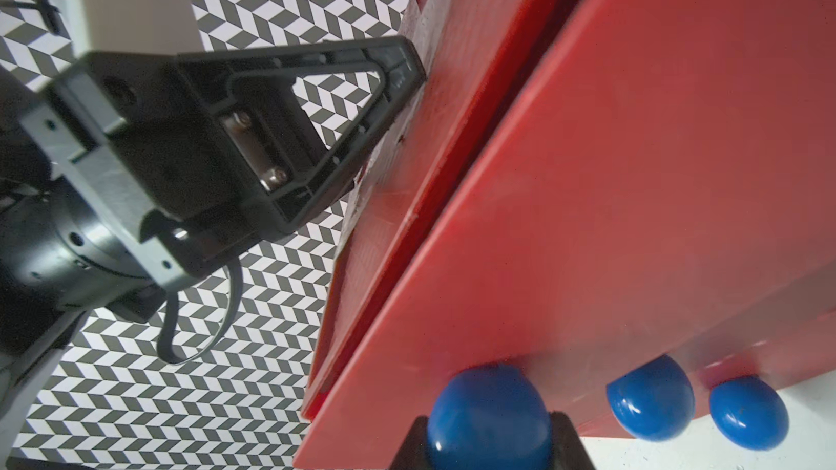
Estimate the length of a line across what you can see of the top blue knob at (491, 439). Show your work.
Physical size: about 2.8 cm
Edges: (428, 442), (551, 438)
Size in the image = sqrt((551 - 428)^2 + (442 - 438)^2) = 123 px
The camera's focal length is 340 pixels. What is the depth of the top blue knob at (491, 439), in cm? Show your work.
Distance = focal length * physical size / size in the image = 340 * 2.8 / 123 = 7.7 cm
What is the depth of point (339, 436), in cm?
12.1
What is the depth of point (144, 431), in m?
0.613
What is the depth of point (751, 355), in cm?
14.0
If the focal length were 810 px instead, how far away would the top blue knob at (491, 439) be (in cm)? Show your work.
Distance = focal length * physical size / size in the image = 810 * 2.8 / 123 = 18.4 cm
